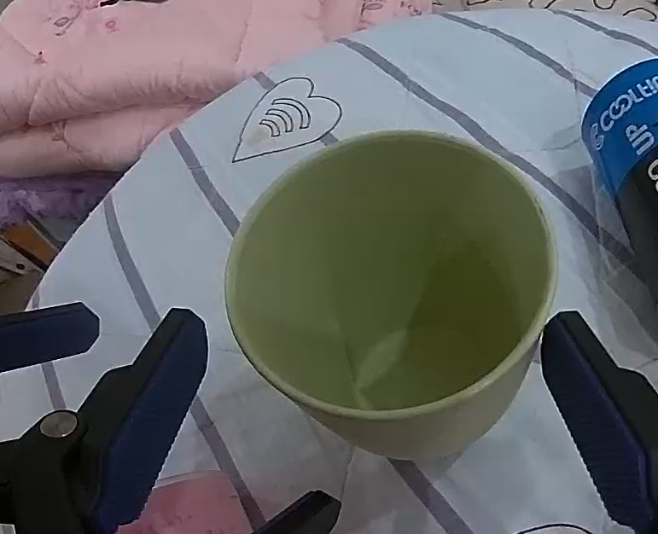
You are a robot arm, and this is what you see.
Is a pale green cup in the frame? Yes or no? Yes
